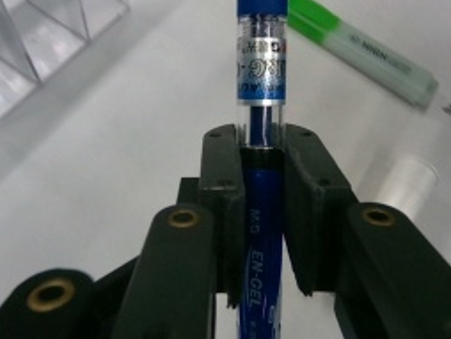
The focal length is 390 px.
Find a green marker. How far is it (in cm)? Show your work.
Pixel: (375, 61)
Edge pixels: (350, 64), (368, 36)
Apparent size = sqrt((368 - 350)**2 + (64 - 36)**2) = 33 px
Real size ~ 2.3 cm
Depth = focal length * real size / apparent size = 390 * 2.3 / 33 = 27.2 cm
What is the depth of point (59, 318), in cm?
5.3
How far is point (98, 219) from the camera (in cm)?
19.9
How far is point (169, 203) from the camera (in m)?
0.208
